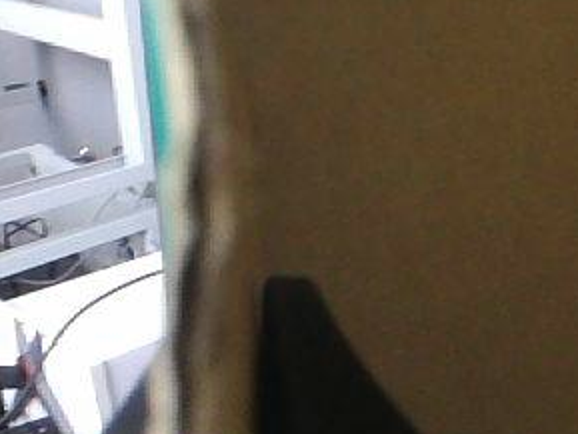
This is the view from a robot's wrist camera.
Question: In three-dimensional space, how far apart are the spot at <357, 417> and the spot at <287, 289>?
Answer: 1.1 inches.

Question: In three-dimensional space, how far apart are the spot at <27, 165> and the spot at <119, 225>?
Answer: 35.7 inches.

Question: Seen from the camera, which is farther off, the spot at <287, 289> or the spot at <325, 419>?
Answer: The spot at <287, 289>.

Question: For this photo, is the spot at <27, 165> or the spot at <357, 417> closer to the camera?
Answer: The spot at <357, 417>.

